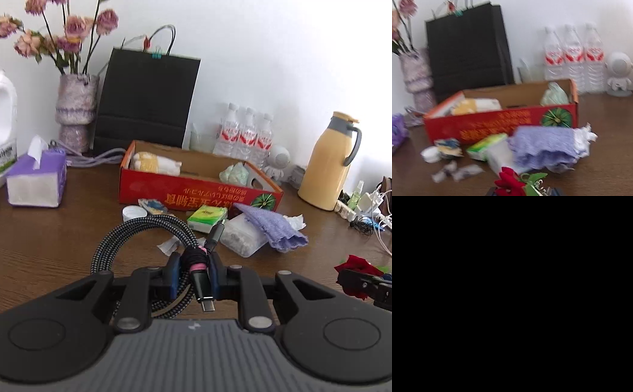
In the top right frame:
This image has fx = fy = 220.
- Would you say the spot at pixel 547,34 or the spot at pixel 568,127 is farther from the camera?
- the spot at pixel 547,34
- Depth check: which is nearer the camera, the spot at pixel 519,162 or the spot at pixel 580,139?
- the spot at pixel 519,162
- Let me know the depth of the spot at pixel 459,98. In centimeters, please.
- 64.3 centimetres
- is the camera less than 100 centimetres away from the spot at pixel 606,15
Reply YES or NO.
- YES
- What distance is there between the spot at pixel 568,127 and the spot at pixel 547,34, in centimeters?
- 37.4 centimetres
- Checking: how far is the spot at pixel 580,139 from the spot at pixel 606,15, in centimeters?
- 49.3 centimetres
